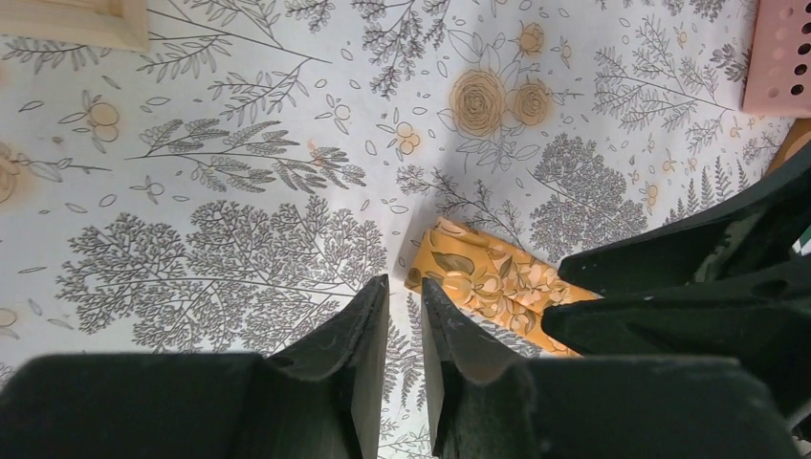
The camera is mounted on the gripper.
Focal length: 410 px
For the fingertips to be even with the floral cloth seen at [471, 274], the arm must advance 4.8 centimetres.
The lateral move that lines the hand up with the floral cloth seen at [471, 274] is 3.8 centimetres right.
